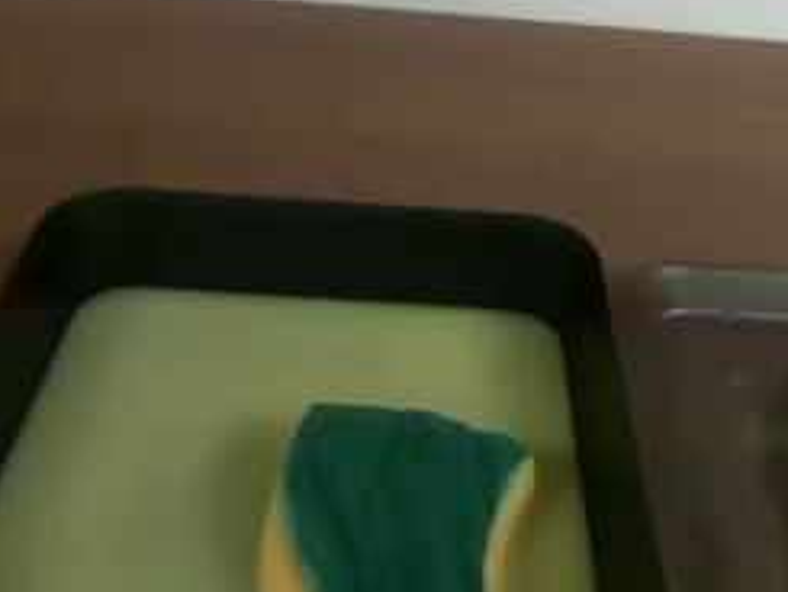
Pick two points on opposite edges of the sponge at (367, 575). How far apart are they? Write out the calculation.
Real size ≈ 6.0 cm
Edge pixels: (262, 575), (503, 575)
Apparent size = 503 − 262 = 241 px
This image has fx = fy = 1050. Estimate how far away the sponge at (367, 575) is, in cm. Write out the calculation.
Distance = focal length × real size ÷ apparent size = 1050 × 6.0 ÷ 241 = 26.1 cm
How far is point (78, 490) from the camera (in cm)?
29.8
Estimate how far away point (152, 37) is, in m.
0.563
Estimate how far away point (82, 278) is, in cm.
36.7
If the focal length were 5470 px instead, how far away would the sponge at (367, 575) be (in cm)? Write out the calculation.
Distance = focal length × real size ÷ apparent size = 5470 × 6.0 ÷ 241 = 136.2 cm
